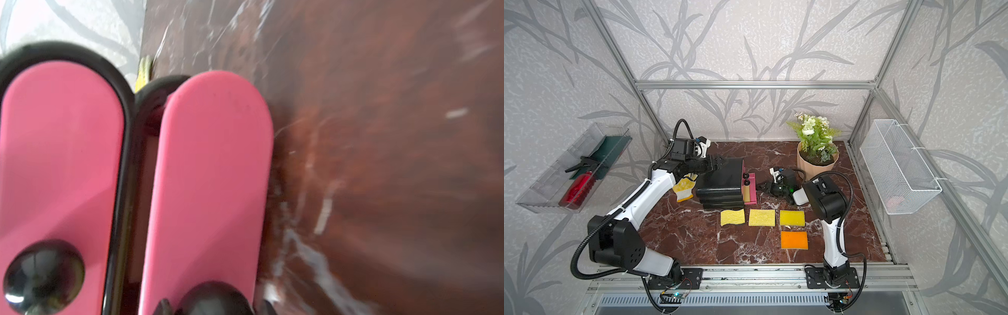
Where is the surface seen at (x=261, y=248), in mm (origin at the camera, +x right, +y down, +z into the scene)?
(4, 43, 130)

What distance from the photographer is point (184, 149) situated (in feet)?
0.329

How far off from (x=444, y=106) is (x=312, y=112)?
45 mm

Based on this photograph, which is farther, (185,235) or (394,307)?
(185,235)

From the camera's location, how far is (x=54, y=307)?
0.299ft

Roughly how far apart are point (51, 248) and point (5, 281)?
1.9cm

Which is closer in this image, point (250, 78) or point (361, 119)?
point (361, 119)

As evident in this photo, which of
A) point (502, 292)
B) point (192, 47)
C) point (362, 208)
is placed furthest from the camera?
point (192, 47)

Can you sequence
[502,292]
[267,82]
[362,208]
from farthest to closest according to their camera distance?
[267,82], [362,208], [502,292]

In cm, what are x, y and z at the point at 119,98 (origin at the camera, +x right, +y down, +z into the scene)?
(-6.5, -2.7, 11.7)

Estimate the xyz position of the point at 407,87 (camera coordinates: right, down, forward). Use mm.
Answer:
(45, -19, 85)

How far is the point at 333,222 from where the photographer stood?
9.9 centimetres

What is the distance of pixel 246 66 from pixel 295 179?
3.18 inches

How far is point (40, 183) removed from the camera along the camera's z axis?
101mm

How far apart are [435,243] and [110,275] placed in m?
0.126

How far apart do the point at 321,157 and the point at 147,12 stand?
56.7 cm

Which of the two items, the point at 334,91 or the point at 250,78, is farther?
the point at 250,78

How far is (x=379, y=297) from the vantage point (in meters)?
0.083

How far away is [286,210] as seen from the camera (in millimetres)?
119

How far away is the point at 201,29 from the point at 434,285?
23.6 cm

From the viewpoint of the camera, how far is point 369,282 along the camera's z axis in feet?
0.281

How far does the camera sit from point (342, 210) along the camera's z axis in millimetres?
96

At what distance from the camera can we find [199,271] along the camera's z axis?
0.337 ft
